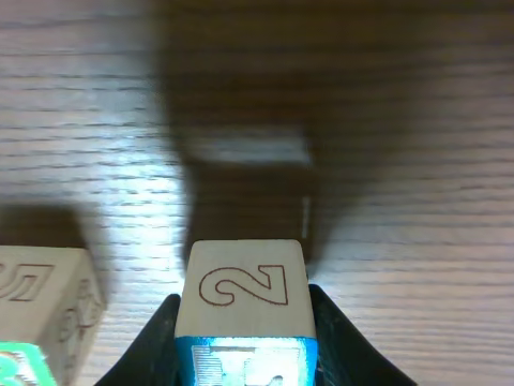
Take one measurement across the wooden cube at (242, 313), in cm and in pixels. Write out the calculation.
Physical size ≈ 2.9 cm
Endpoints: (179, 313), (312, 313)
Size in pixels = 312 − 179 = 133 px
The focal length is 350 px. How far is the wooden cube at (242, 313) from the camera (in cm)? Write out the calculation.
Depth = focal length × physical size / size in pixels = 350 × 2.9 / 133 = 7.6 cm
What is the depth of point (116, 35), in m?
0.069
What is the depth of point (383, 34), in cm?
6.7
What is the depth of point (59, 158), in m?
0.084
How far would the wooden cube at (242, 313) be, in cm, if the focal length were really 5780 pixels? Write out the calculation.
Depth = focal length × physical size / size in pixels = 5780 × 2.9 / 133 = 126.0 cm
